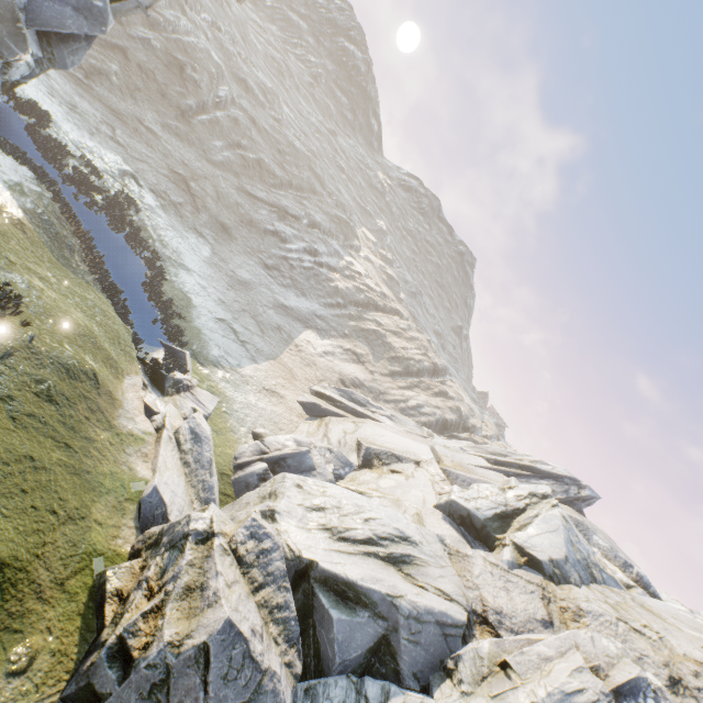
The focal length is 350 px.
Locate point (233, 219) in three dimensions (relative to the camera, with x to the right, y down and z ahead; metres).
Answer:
(-9.64, -10.81, 28.70)

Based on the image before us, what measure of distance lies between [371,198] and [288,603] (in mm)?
80209

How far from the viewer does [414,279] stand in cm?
7662

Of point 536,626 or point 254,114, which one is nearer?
point 536,626

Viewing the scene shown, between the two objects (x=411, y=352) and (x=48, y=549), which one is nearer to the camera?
(x=48, y=549)

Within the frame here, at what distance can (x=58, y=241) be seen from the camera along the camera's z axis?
36.3 ft

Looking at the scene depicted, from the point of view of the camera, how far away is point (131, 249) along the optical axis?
1625 cm

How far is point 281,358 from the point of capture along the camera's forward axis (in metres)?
22.6

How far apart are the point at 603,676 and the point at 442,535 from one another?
576 cm

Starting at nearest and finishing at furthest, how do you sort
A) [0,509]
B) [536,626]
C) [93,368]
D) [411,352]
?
[0,509], [93,368], [536,626], [411,352]

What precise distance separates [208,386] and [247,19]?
8171 centimetres

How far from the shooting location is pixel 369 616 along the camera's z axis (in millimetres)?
7270

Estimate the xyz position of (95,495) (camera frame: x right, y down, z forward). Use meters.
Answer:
(-4.85, 2.73, 6.65)

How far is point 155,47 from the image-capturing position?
91.6 feet

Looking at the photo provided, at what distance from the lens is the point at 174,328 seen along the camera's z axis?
1477 cm

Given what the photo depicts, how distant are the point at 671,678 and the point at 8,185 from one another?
2125cm

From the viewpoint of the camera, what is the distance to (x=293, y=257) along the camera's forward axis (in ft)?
108

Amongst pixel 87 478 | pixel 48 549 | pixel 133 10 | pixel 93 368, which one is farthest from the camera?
pixel 133 10

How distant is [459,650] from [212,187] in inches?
1229

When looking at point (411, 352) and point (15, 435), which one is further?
point (411, 352)

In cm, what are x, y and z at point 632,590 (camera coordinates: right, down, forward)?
(1027, 875, 1287)

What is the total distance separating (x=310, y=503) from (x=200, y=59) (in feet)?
133

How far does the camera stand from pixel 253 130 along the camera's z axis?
125 feet
